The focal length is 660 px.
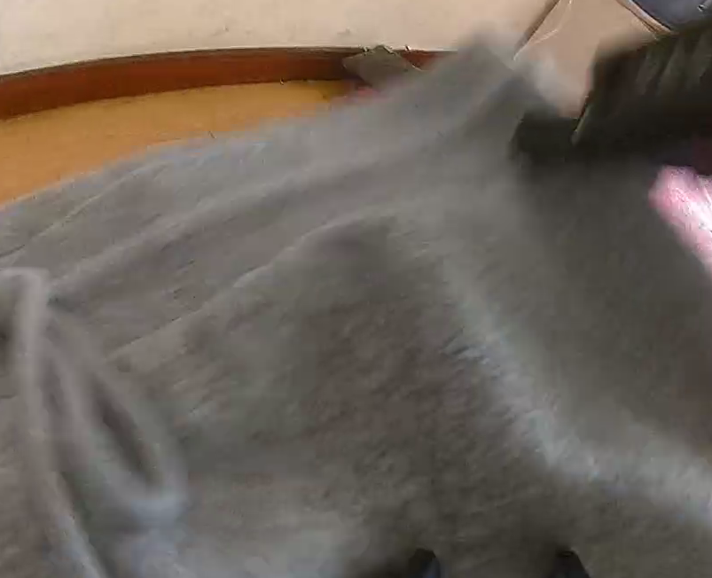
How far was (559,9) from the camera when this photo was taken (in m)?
1.31

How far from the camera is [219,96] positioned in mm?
1065

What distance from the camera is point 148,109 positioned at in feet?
3.22

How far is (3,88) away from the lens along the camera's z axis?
82.7 cm

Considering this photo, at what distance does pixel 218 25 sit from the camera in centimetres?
99.4

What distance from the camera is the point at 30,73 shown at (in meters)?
0.85

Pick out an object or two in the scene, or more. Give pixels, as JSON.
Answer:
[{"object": "knotted drawstring", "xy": [43, 338]}]

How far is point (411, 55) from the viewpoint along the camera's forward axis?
127.3cm
